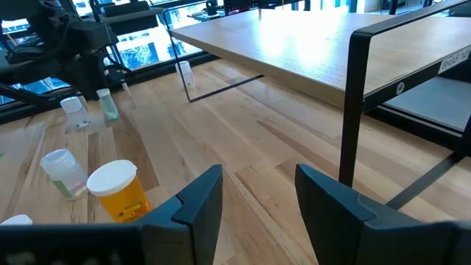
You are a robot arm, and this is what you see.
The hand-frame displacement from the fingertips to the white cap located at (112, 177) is 13.5 centimetres to the left, 6.6 centimetres down and 10.4 centimetres forward.
